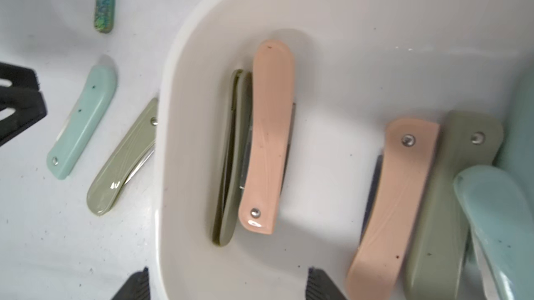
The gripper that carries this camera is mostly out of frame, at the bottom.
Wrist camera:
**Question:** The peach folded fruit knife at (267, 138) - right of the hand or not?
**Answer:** yes

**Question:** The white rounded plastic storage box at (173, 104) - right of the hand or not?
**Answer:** no

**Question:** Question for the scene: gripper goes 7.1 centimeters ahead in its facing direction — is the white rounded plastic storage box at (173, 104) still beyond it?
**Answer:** no

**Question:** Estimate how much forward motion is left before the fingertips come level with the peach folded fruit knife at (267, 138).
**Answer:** 7.4 centimeters

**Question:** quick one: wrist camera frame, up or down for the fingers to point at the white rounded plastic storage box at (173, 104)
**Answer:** up

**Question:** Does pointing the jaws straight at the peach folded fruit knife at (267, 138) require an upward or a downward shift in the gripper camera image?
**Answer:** up

